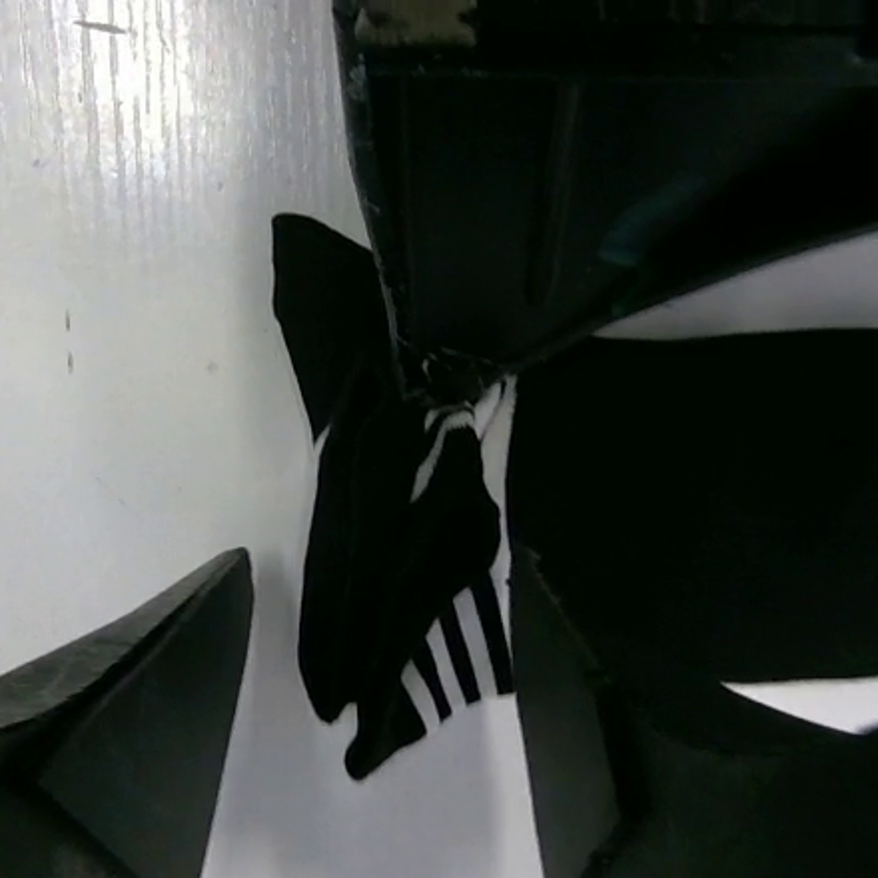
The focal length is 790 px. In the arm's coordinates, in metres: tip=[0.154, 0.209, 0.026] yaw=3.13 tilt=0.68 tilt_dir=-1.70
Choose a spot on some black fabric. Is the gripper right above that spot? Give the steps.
Black fabric: at (759, 507)
Going straight down, the gripper lands at: (375, 555)
Offset right in the image ≈ 0.081 m
Offset up in the image ≈ 0.008 m
Image right, in the arm's axes = (cos(yaw), sin(yaw)) = (cos(3.13), sin(3.13)) = (-1.000, 0.012)
Image up, in the arm's axes = (-sin(yaw), cos(yaw)) = (-0.012, -1.000)
Move = offset right * image right + offset up * image up = 0.081 * (-1.000, 0.012) + 0.008 * (-0.012, -1.000) = (-0.081, -0.007) m
Goal = tip + move = (0.154, 0.209) + (-0.081, -0.007) = (0.073, 0.202) m
Length of the move = sqrt((-0.081)^2 + (-0.007)^2) = 0.081 m
Lined up (within 0.02 m)? 0.081 >= 0.02, so no
